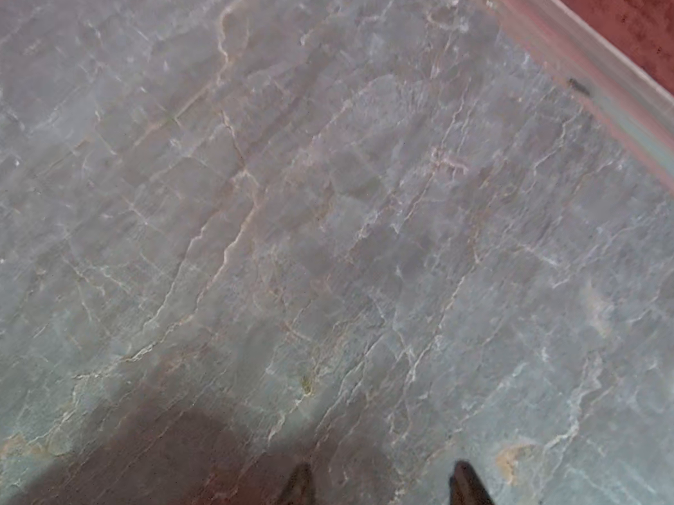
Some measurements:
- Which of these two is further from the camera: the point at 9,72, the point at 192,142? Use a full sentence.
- From the camera's viewpoint, the farther of the point at 9,72 and the point at 192,142 is the point at 9,72.
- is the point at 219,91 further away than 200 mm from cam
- yep
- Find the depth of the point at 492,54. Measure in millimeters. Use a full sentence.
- The range from the camera to the point at 492,54 is 245 mm.
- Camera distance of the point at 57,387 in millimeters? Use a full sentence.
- The estimated depth of the point at 57,387 from the camera is 250 mm.
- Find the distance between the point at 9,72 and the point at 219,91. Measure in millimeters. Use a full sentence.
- From the point at 9,72 to the point at 219,91 it is 163 mm.
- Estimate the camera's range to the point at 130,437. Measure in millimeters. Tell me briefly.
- The point at 130,437 sits 233 mm from the camera.
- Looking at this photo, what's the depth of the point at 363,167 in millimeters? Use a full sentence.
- The camera is separated from the point at 363,167 by 245 mm.
